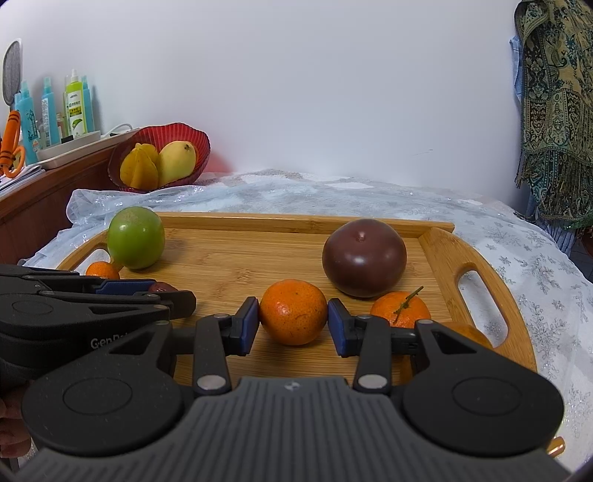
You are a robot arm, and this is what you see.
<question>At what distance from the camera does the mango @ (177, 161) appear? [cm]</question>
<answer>44.0 centimeters</answer>
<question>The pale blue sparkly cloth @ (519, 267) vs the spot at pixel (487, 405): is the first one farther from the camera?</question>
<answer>yes</answer>
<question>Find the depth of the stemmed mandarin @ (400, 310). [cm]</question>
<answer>14.8 centimeters</answer>
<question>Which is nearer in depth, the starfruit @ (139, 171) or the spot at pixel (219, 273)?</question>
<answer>the spot at pixel (219, 273)</answer>
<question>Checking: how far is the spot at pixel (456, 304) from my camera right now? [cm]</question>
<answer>17.8 centimeters</answer>
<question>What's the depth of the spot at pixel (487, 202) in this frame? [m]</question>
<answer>0.452 meters</answer>
